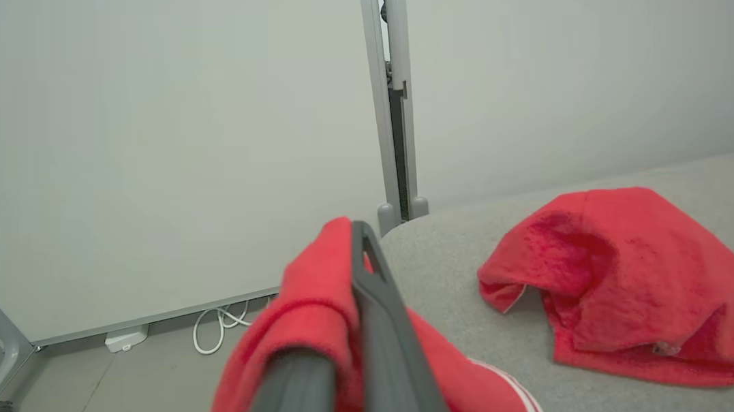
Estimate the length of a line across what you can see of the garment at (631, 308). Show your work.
Actual size ≈ 13.2 cm
Edges: (581, 366), (702, 226)
Apparent size = √((702 − 581)² + (366 − 226)²) = 185 px
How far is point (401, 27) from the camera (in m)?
0.59
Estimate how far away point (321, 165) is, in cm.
69.8
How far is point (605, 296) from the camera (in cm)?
22.3
